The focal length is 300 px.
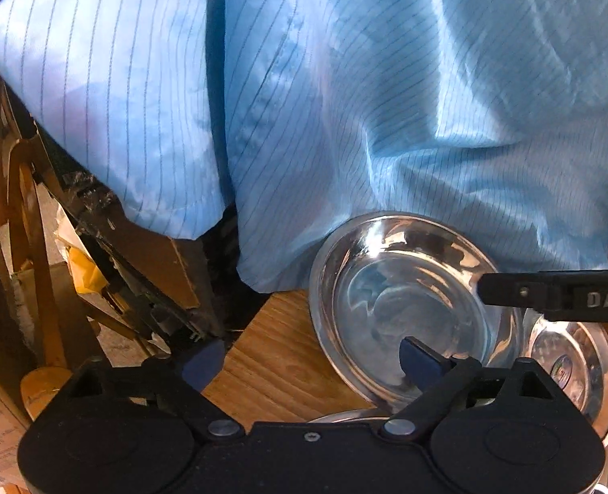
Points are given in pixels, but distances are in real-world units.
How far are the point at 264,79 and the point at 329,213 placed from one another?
0.109 m

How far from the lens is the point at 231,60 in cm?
8.7

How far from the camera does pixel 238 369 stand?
171 mm

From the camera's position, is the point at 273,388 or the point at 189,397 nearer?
the point at 189,397

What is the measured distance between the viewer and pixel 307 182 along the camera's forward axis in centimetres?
14.9

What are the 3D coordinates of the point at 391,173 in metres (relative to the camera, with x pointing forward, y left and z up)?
(0.219, -0.066, 0.057)

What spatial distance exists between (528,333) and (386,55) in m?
0.228

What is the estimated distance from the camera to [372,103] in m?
0.160

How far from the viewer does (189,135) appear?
92mm

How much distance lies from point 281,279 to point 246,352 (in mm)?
52

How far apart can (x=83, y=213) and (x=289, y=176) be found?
0.314 metres

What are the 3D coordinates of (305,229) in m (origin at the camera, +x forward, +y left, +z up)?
(0.179, -0.001, 0.010)

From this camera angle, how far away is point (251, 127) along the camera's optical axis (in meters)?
0.107

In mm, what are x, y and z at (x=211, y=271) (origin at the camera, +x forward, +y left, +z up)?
(178, 56, -14)

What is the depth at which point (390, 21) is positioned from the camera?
11.3 cm

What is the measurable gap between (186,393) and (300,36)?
0.124m

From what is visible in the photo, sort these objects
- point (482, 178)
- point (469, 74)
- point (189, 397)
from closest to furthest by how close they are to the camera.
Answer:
point (189, 397) → point (469, 74) → point (482, 178)

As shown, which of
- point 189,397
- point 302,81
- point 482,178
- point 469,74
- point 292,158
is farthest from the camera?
point 482,178

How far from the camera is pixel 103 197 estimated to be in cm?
30.8

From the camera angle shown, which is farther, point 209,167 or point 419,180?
point 419,180

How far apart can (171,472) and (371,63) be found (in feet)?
0.582

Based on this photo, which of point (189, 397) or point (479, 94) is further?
point (479, 94)

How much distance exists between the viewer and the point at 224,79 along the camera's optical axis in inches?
3.86
